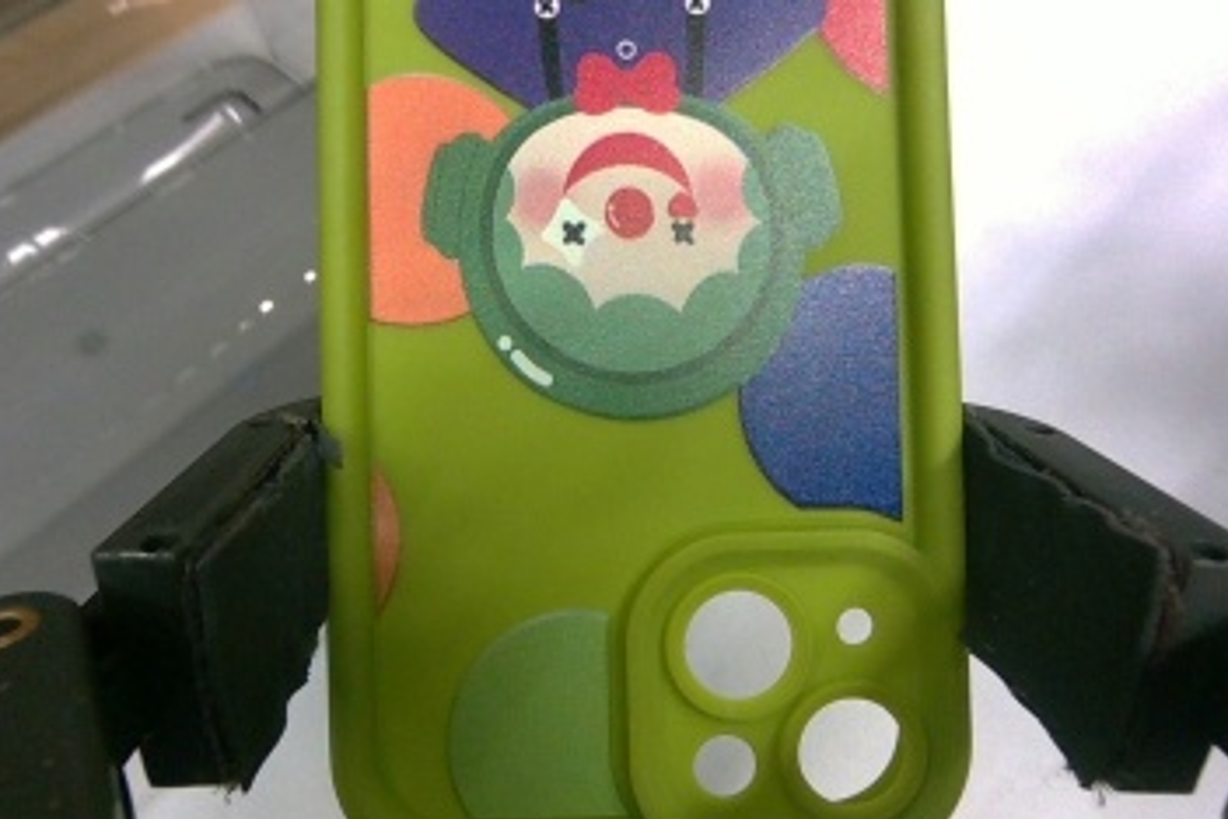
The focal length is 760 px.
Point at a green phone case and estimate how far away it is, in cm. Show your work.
Pixel: (641, 323)
Opposite edges: (331, 424), (961, 411)
Apparent span = sqrt((961 - 331)^2 + (424 - 411)^2) = 630 px
Real span ≈ 6.9 cm
Distance = focal length * real span / apparent span = 760 * 6.9 / 630 = 8.3 cm
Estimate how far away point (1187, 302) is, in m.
0.22
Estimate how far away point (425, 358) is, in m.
0.08
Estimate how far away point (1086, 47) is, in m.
0.27
